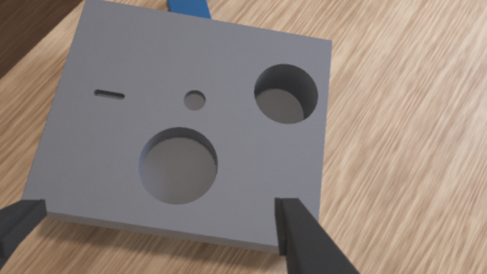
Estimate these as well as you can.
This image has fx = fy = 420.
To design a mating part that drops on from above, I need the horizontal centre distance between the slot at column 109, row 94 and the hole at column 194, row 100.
~54 millimetres.

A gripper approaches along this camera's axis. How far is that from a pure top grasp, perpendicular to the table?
~17°.

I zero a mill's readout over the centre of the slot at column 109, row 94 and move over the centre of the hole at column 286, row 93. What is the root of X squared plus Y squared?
~115 millimetres.

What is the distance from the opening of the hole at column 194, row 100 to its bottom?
~7 millimetres.

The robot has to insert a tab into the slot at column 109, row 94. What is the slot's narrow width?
~4 millimetres.

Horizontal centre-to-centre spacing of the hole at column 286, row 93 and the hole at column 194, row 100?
~61 millimetres.

